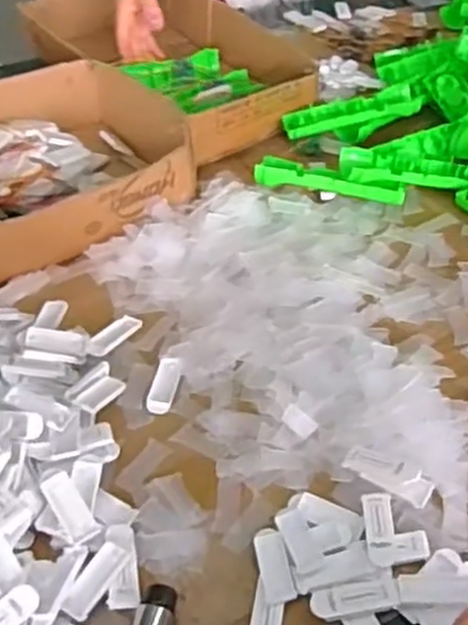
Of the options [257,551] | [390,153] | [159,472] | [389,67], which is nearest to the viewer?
[257,551]

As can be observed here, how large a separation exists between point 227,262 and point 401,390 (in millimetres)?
233

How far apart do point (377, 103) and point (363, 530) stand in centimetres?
57.6

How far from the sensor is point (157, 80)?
1.04 metres

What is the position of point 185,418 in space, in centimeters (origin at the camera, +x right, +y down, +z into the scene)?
(-3.9, 8.8, 62.7)

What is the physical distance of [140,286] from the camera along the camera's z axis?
739mm

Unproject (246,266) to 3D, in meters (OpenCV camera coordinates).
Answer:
(0.014, -0.044, 0.739)

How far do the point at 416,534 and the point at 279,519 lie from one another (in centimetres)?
9.8

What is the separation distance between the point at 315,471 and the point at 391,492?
6.0cm

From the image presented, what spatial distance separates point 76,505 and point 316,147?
55.7cm

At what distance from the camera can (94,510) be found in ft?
1.78

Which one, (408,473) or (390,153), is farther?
(390,153)

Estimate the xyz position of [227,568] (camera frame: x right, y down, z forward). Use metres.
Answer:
(-0.003, 0.179, 0.524)

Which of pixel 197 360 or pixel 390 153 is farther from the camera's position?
pixel 390 153

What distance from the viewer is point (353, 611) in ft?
1.59

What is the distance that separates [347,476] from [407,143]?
0.47 metres

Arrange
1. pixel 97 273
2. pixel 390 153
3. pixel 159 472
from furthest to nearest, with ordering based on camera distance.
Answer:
1. pixel 390 153
2. pixel 97 273
3. pixel 159 472

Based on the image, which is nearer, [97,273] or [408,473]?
[408,473]

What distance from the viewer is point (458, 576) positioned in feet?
1.62

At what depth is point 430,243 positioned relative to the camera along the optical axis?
78.6 cm

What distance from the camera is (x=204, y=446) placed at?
59.8 cm

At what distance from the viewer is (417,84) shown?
0.97 meters

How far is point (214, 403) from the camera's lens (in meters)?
0.63
